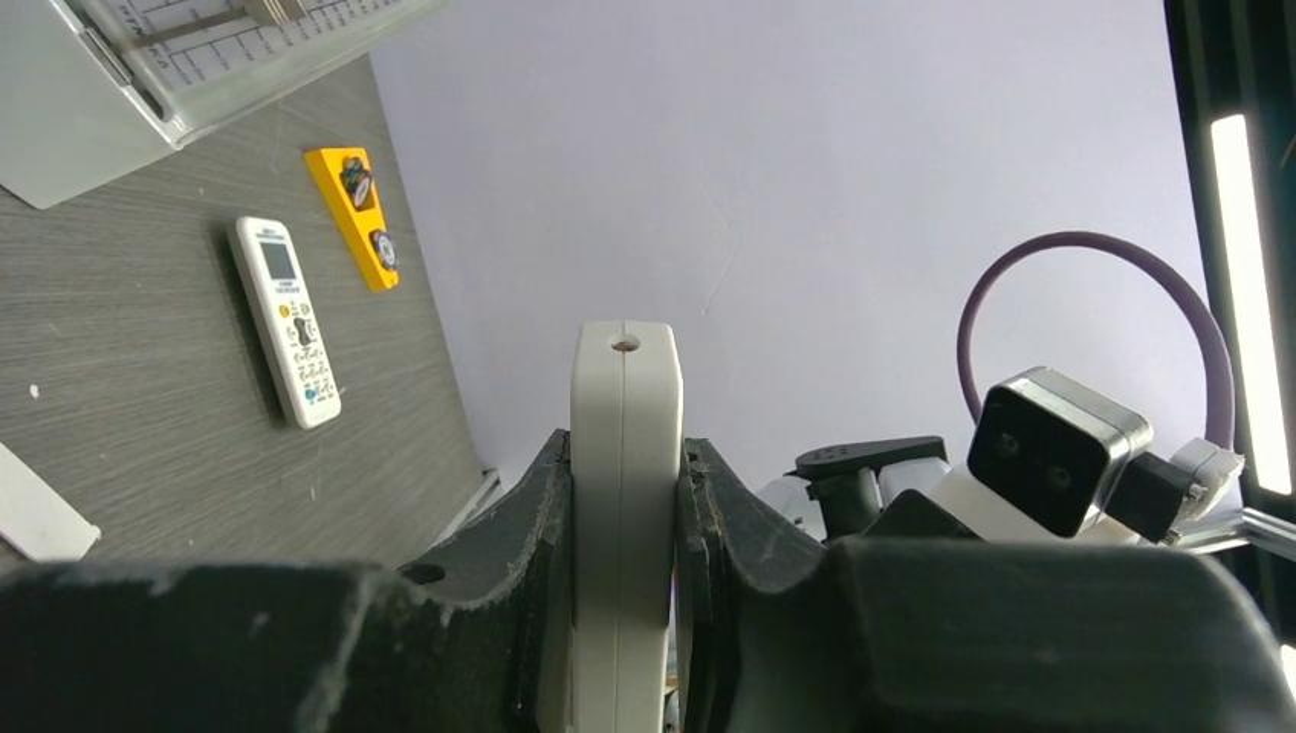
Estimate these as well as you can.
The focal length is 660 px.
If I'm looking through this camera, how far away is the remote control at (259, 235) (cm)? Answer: Depth: 39.4 centimetres.
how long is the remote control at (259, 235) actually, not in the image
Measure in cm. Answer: Probably 13.0 centimetres.
